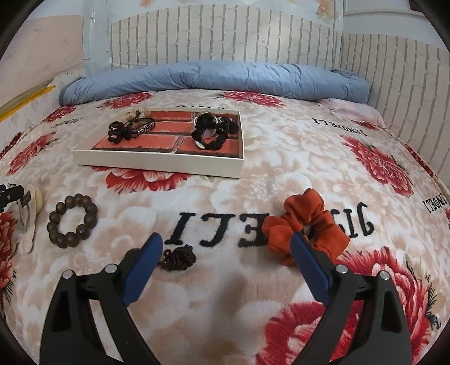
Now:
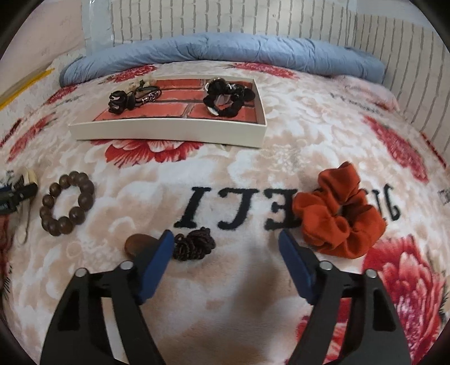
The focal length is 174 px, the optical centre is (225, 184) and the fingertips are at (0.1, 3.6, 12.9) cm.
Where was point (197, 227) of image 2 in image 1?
[183, 245]
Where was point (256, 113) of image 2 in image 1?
[238, 146]
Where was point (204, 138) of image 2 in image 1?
[191, 170]
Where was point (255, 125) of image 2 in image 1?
[234, 159]
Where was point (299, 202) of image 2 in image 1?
[267, 224]
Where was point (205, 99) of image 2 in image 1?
[193, 134]
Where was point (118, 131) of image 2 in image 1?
[117, 161]
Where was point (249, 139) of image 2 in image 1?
[230, 171]
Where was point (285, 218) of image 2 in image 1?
[256, 237]
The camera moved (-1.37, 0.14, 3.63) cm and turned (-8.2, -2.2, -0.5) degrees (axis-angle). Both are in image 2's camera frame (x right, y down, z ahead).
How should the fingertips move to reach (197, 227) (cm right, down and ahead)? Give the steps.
In image 1: (183, 245)
Lens distortion: too large to triangulate
Estimated depth: about 14.1 cm
Right of the camera: about -2.3 cm
Down from the camera: about 3.7 cm
Offset = (right, down, depth) - fingertips = (-2.3, 3.7, 14.1) - (0.1, 3.6, 12.9) = (-2.4, 0.1, 1.2) cm
If I closed now, would that point be between the fingertips? maybe
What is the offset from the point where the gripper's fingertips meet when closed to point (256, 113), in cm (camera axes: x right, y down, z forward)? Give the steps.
In image 1: (238, 146)
Lens distortion: too large to triangulate
Estimated depth: about 27.8 cm
Right of the camera: about 5.3 cm
Down from the camera: about -12.1 cm
Offset = (right, down, depth) - fingertips = (5.3, -12.1, 27.8) - (0.1, 3.6, 12.9) = (5.2, -15.7, 14.9) cm
If I closed now, would that point be between the fingertips? no
